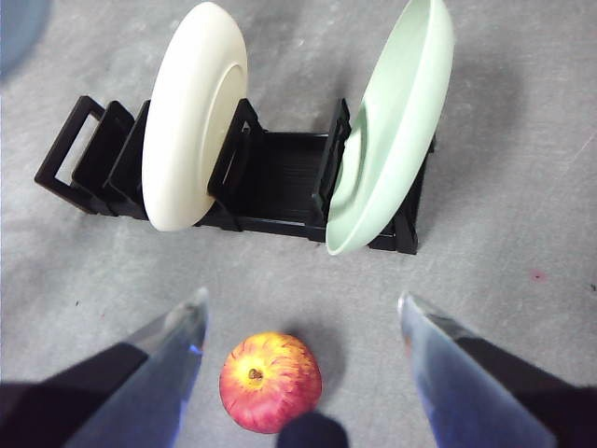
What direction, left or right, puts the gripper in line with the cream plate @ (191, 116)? left
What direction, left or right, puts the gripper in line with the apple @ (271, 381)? left
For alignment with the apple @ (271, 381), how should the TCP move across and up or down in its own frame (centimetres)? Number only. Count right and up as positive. [-2.3, -13.7]
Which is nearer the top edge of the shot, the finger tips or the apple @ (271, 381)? the finger tips
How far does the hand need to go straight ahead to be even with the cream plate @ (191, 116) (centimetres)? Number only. 18.7
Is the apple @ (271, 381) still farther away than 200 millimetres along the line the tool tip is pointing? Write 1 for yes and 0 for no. 0
